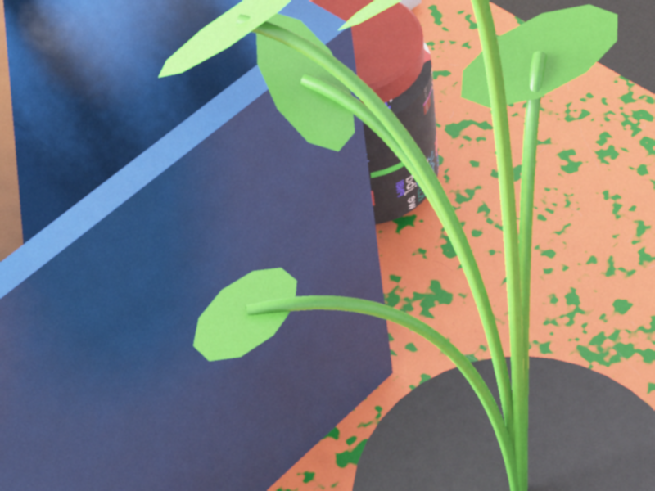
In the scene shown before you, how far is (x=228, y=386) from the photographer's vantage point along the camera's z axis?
0.614 meters

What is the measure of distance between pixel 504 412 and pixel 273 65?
147 mm

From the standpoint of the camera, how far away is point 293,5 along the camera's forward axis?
0.560m

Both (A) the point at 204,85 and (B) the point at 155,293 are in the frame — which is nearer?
(B) the point at 155,293

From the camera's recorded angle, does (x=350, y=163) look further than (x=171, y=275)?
Yes

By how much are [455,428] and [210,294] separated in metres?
0.104

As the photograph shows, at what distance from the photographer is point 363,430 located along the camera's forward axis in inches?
27.52

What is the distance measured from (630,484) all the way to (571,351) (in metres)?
0.177

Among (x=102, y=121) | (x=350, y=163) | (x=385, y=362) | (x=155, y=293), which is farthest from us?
(x=102, y=121)

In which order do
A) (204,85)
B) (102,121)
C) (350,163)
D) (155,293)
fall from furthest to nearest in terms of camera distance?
(102,121) > (204,85) > (350,163) > (155,293)

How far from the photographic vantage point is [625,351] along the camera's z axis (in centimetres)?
71.2

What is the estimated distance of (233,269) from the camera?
0.574 m

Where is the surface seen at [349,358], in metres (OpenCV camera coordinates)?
(0.010, 0.050, 0.678)

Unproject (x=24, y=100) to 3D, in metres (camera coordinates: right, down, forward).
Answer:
(-0.162, -0.078, 0.816)

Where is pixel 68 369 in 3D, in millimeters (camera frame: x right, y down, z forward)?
(-90, 43, 530)

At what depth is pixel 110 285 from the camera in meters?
0.523

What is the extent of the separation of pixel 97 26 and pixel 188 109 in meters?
0.060

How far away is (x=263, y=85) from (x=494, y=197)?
0.272 m

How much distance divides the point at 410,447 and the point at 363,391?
144mm

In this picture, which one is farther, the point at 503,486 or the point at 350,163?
the point at 350,163

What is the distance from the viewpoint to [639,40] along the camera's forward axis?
2073 millimetres

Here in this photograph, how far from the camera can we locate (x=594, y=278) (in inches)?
29.19

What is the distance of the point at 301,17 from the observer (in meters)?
0.555
